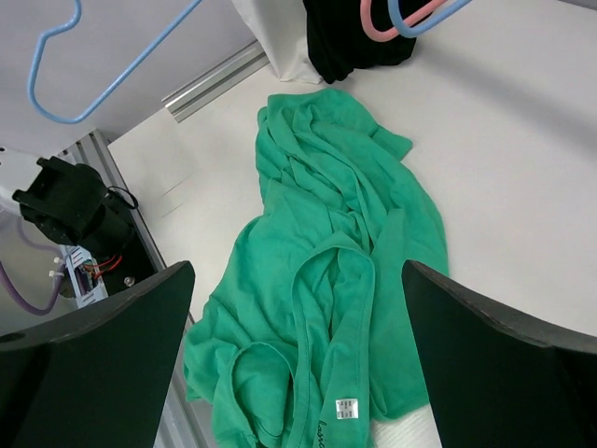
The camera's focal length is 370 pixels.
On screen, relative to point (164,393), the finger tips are higher.
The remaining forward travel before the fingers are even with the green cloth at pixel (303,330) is 2.6 inches.
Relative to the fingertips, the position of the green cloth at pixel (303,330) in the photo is lower.
